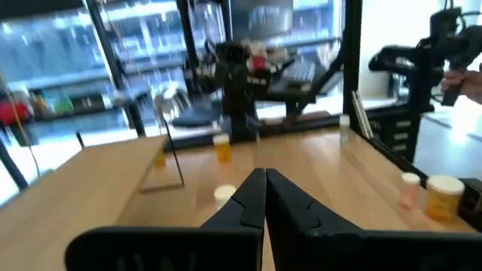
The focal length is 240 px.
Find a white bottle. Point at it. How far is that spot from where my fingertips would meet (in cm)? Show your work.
Where the fingertips would meet: pixel (265, 180), depth ~ 11.0 cm
White bottle: pixel (343, 117), depth ~ 70.4 cm
Ahead = object depth - fingertip depth = 70.4 - 11.0 = 59.4 cm
Right of the fingertips ~ 28.1 cm
Down from the fingertips ~ -7.7 cm
Straight-line distance = sqrt(ahead**2 + right**2 + down**2) = sqrt(59.4**2 + 28.1**2 + (-7.7)**2) = 66.2 cm
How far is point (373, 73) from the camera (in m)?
1.011
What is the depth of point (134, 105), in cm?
183.8
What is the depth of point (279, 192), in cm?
8.0
